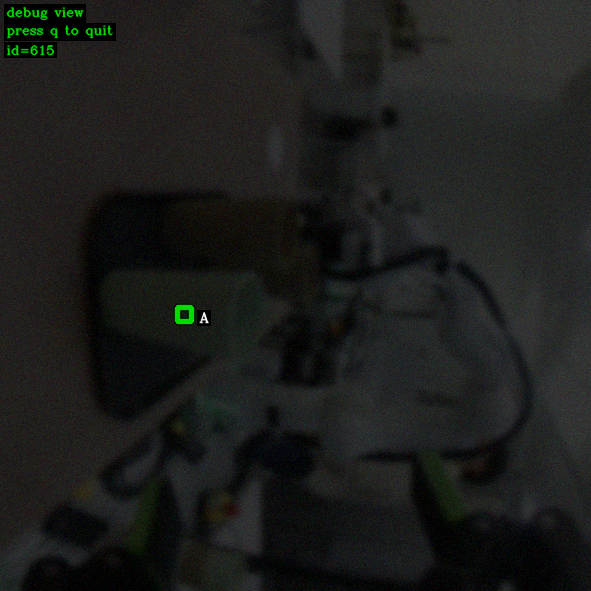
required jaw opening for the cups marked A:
7.1 cm
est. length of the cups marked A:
17.0 cm
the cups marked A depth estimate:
38.7 cm
